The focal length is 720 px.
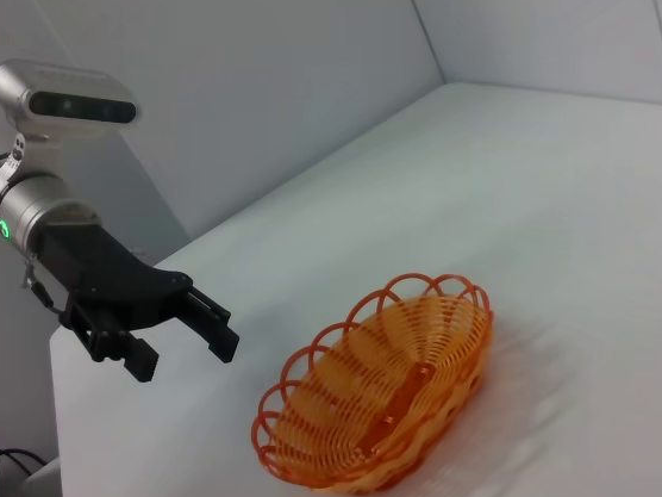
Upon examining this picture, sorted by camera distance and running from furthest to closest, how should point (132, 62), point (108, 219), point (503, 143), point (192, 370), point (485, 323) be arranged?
point (108, 219) > point (132, 62) > point (503, 143) > point (192, 370) > point (485, 323)

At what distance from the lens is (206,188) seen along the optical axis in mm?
914

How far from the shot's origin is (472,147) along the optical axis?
73.6 centimetres

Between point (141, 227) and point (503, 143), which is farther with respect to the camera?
point (141, 227)

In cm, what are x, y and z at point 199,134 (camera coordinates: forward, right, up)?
(89.1, -16.2, 14.0)

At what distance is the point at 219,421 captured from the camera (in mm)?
536

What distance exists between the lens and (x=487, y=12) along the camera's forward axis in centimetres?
78.6

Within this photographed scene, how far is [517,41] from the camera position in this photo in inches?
30.19

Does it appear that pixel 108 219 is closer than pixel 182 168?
No

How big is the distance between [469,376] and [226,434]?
7.66 inches

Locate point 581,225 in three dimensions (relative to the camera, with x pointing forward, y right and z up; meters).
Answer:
(0.528, 0.183, 0.017)

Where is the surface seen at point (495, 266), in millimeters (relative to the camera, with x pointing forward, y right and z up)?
(536, 123, -13)

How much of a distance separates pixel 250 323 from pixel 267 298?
3.5cm

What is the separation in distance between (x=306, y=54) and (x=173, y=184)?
23.1 centimetres

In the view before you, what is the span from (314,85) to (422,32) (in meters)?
0.16

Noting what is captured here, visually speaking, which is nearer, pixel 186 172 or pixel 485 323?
pixel 485 323

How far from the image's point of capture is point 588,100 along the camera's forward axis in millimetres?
696

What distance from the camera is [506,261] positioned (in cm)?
53.5

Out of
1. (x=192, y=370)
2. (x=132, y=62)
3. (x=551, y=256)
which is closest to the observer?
(x=551, y=256)

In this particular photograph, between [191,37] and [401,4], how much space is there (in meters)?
0.27

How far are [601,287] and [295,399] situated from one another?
211mm

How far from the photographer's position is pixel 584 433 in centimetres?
37.1

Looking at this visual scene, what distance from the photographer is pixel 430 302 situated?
49.5 cm
